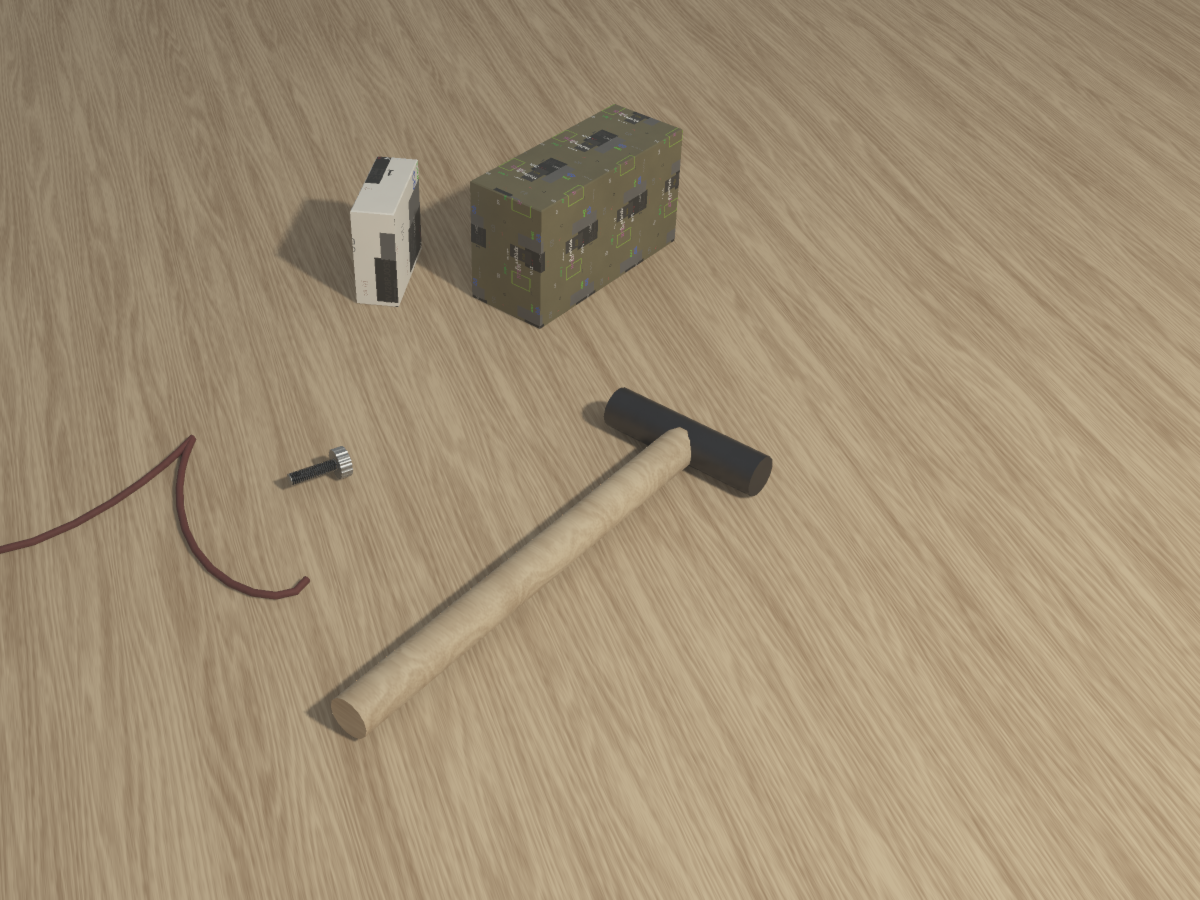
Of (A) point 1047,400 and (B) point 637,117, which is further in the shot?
(B) point 637,117

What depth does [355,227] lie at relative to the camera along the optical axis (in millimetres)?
1040

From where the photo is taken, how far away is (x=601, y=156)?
1.066m

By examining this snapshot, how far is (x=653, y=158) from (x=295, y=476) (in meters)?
0.363

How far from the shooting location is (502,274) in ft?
3.470

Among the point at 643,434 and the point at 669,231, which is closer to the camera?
the point at 643,434

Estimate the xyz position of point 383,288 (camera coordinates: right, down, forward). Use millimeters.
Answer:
(-153, -114, 1068)

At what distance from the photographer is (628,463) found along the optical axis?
0.911 meters

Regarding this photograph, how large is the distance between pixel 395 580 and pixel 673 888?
251mm

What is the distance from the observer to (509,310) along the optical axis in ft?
3.516

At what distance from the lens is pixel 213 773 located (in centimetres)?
74.6

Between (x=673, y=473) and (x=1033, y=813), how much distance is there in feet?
0.964

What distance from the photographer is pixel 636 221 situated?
110.5 centimetres

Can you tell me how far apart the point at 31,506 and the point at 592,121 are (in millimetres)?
479

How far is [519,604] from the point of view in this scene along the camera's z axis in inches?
32.70

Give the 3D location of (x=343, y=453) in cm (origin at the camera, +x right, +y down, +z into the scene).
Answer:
(-15.5, 0.2, 91.7)
